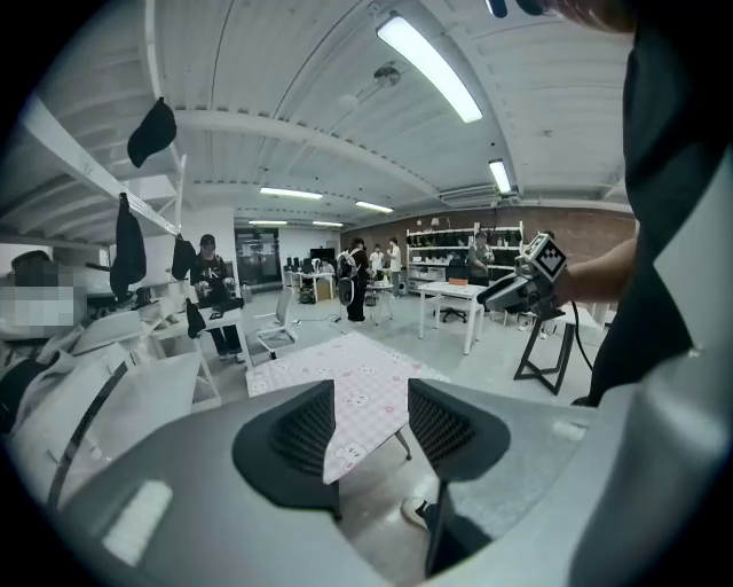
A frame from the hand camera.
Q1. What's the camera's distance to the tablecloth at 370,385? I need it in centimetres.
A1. 64.0

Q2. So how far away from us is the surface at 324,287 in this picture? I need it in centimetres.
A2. 446.4

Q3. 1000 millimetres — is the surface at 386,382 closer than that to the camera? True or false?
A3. true

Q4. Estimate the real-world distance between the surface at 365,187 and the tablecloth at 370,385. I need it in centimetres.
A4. 385.8

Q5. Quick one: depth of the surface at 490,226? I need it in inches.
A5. 115.1

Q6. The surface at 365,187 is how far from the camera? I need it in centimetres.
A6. 340.7

